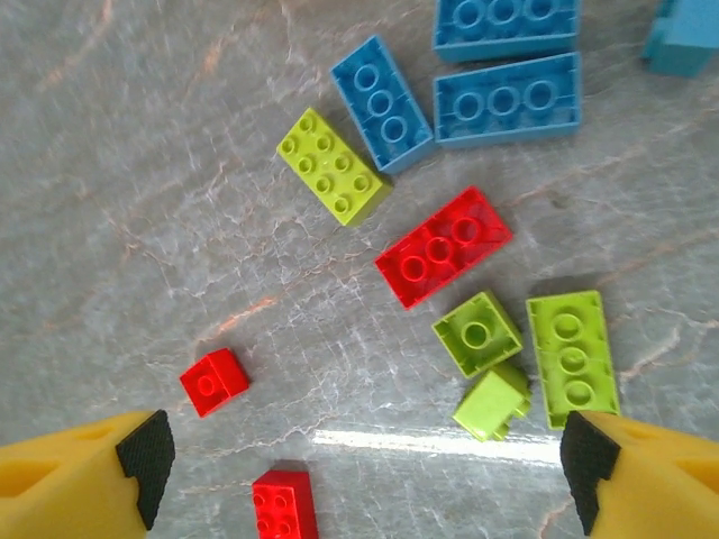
Query: Suppose the image were accidentally flipped horizontally. Would the lime green lego seen at (343, 182) then show up to the right or left of the lime brick seen at (478, 334)?
Result: Right
Query: If someone viewed this photo upside down, would the lime brick seen at (478, 334) look higher than the blue brick seen at (398, 135) to them?
Result: Yes
Query: Cutting a strip off one side of this photo to lose the long blue lego seen at (473, 28) but keep the lime green lego seen at (343, 182), which side should I cut, right or left?
Result: Right
